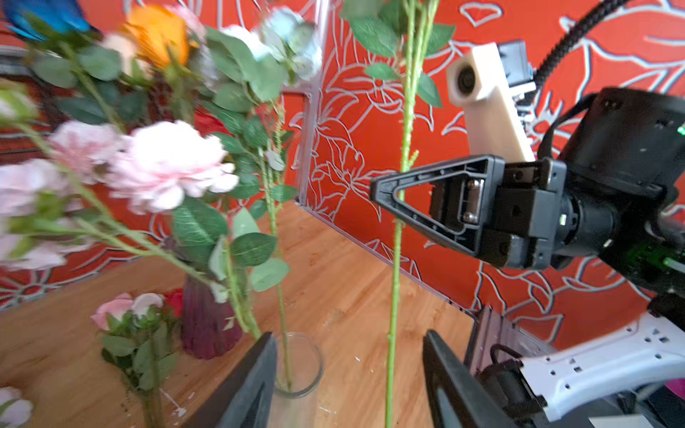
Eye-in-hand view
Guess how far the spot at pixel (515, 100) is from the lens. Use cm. approximately 17 cm
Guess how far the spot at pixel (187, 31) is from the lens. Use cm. approximately 32 cm
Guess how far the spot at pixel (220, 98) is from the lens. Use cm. approximately 25 cm
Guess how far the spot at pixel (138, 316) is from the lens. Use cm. approximately 43 cm
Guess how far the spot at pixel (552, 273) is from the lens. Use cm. approximately 57 cm
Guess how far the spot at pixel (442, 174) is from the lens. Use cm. approximately 16 cm
